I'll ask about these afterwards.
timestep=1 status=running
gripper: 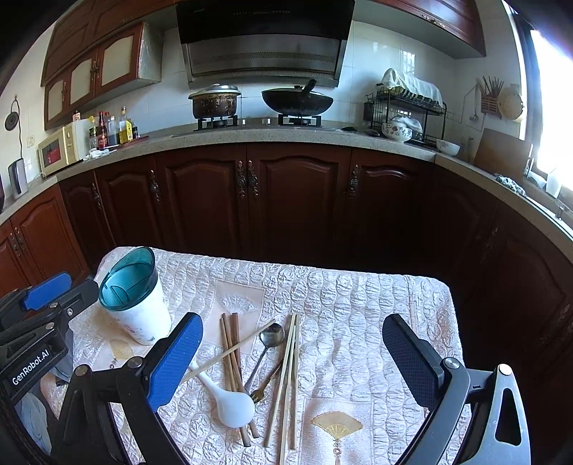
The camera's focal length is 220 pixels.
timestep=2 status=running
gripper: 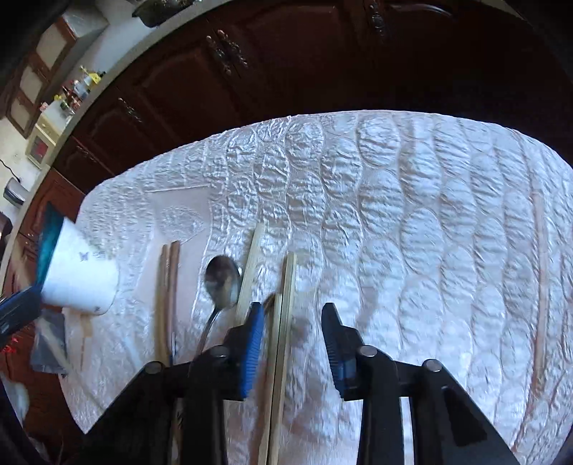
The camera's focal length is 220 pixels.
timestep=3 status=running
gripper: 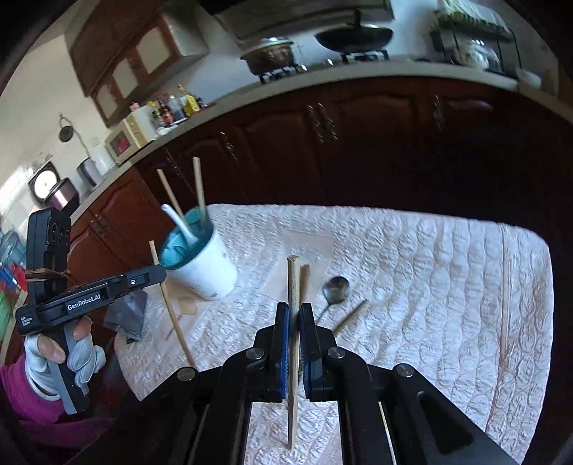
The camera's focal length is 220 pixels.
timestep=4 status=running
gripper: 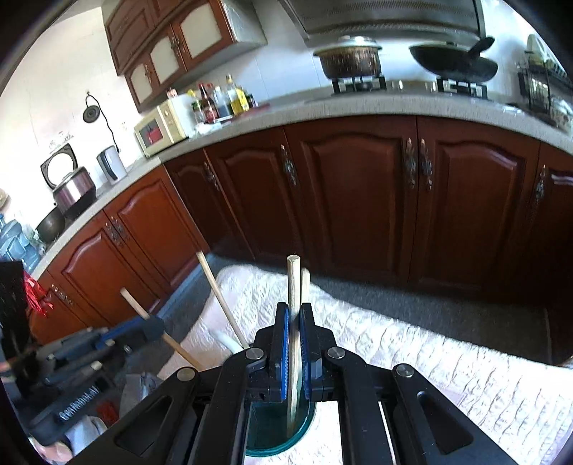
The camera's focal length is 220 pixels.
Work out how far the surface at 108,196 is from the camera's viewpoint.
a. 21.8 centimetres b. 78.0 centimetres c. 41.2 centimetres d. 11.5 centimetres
b.
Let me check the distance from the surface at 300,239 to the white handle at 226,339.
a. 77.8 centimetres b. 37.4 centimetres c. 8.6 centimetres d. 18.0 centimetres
a.
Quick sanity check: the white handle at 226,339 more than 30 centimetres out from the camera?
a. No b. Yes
a.
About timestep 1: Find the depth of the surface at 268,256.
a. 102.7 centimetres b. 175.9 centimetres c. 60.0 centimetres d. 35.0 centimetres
a.
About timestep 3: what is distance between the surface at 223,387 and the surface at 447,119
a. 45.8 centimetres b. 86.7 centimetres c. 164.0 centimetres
b.
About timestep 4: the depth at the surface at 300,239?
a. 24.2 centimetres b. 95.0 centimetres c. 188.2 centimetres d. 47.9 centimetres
b.
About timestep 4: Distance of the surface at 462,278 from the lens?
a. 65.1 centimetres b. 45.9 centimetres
a.
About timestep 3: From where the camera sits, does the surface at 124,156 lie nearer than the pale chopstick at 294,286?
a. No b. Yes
a.
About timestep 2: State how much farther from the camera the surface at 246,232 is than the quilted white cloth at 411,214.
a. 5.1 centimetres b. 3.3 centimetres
a.
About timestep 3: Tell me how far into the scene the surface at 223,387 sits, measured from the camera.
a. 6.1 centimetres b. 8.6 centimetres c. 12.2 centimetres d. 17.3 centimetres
a.
